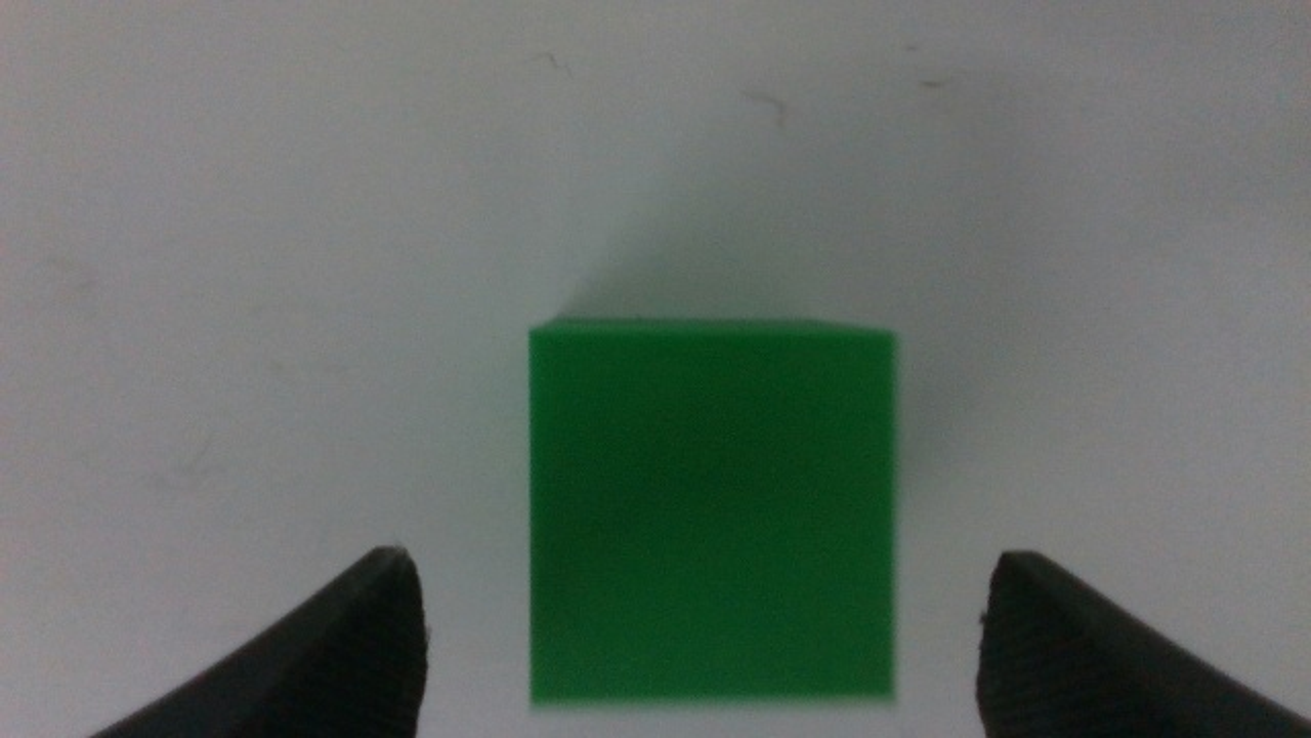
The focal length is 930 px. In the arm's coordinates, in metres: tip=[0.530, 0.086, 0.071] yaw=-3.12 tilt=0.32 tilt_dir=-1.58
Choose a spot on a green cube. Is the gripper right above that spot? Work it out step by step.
Green cube: at (713, 509)
Where the gripper would land: (699, 579)
Gap right in the picture ≈ 0.002 m
Gap up in the picture ≈ 0.011 m
Picture right, in the arm's axes = (cos(yaw), sin(yaw)) = (cos(-3.12), sin(-3.12)) = (-1.000, -0.022)
Picture up, in the arm's axes = (-sin(yaw), cos(yaw)) = (0.022, -1.000)
Move = gap right · picture right + gap up · picture up = 0.002 · (-1.000, -0.022) + 0.011 · (0.022, -1.000) = (-0.002, -0.011) m
New position = tip + move = (0.530, 0.086) + (-0.002, -0.011) = (0.528, 0.075) m
Distance to move = √((-0.002)² + (-0.011)²) = 0.011 m
Lined up (within 0.02 m)? 0.011 < 0.02, so yes
